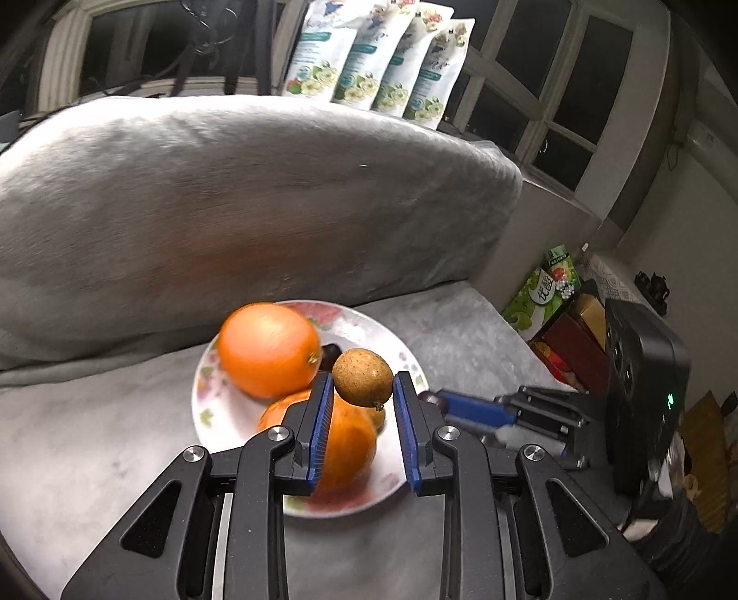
Across the image, toward the brown longan, which way does the floral plate at (205, 369) need to go? Left or right?

Right.

Does the brown longan have to move farther from or closer to the camera to get to the floral plate at (205, 369)?

Farther.

Considering the gripper fingers open to 0.4 inches, is the brown longan too wide to fit between them? (Y/N)

Y.

